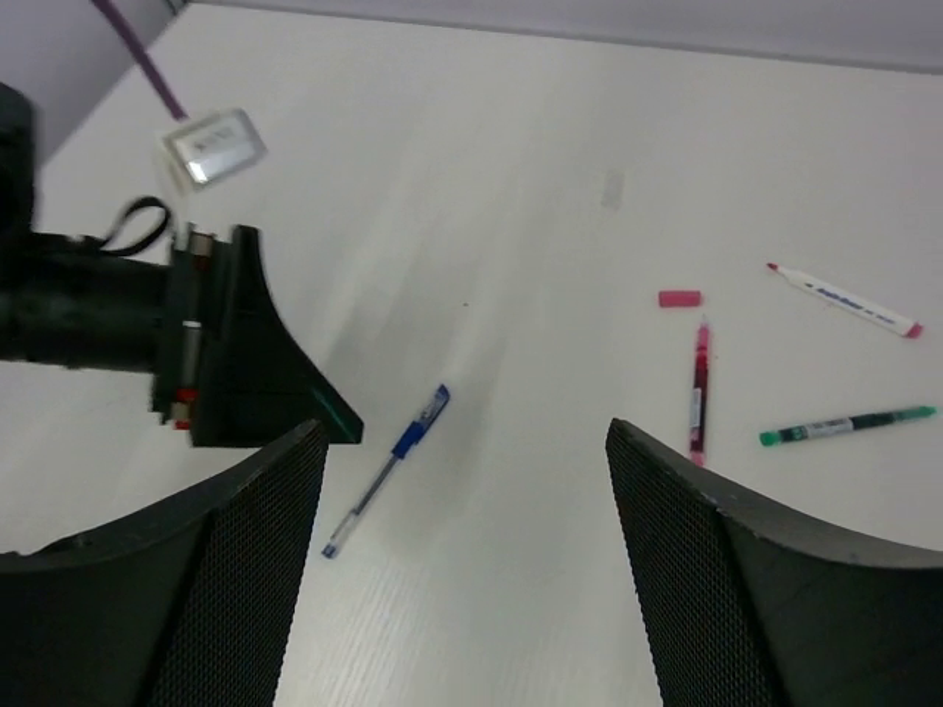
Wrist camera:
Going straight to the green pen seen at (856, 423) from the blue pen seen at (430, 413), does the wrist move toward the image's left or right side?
right
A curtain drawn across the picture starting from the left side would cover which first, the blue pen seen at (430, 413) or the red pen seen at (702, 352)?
the blue pen
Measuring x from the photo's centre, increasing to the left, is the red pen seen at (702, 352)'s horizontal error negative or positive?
negative
